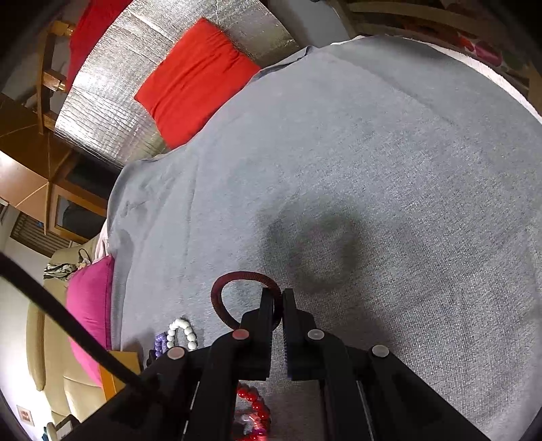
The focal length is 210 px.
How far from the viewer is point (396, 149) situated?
14.5cm

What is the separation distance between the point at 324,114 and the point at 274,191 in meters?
0.11

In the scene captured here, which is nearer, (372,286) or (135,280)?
(372,286)

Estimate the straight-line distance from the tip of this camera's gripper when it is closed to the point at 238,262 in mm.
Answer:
84

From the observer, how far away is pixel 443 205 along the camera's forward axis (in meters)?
0.11

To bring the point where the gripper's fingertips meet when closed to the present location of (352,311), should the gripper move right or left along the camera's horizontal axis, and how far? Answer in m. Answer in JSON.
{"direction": "right", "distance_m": 0.052}

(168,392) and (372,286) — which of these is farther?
(372,286)

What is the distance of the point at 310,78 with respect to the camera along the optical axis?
256 millimetres

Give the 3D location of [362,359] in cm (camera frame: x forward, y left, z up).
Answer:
(6.6, -3.5, -4.7)

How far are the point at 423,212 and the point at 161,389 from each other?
173 mm

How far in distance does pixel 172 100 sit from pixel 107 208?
414 mm

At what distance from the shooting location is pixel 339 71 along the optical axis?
221 mm

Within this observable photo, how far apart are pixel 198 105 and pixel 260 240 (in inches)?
21.79

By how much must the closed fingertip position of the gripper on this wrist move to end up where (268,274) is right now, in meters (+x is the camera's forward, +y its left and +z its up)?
(0.050, 0.006, 0.006)

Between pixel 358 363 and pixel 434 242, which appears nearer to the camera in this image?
pixel 358 363

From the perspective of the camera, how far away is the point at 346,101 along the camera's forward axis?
0.642 feet

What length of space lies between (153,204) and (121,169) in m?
0.66

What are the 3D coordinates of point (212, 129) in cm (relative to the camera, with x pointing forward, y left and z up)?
(39.8, 13.6, 24.1)

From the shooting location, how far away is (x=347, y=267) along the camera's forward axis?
0.14m

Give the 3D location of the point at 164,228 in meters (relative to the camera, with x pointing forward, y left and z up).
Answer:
(0.355, 0.206, 0.021)

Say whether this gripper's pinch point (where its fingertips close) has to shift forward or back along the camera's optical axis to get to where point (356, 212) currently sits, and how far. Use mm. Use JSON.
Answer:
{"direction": "forward", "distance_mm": 22}

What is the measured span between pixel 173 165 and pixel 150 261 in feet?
0.79

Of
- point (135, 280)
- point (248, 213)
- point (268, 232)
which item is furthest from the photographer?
point (135, 280)

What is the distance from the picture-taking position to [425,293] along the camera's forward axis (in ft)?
0.34

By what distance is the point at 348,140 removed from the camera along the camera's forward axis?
177 mm

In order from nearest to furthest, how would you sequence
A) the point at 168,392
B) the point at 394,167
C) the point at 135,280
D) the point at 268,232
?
1. the point at 168,392
2. the point at 394,167
3. the point at 268,232
4. the point at 135,280

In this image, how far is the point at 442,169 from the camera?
11.6cm
